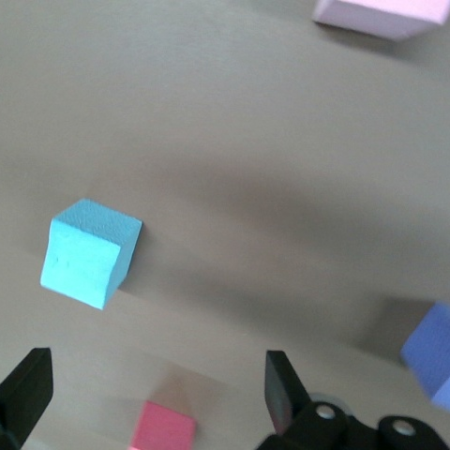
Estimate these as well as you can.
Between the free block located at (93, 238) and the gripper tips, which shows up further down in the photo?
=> the gripper tips
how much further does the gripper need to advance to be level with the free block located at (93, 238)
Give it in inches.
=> 4.9
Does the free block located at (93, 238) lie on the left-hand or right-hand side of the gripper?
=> left
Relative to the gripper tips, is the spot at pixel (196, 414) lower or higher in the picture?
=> lower
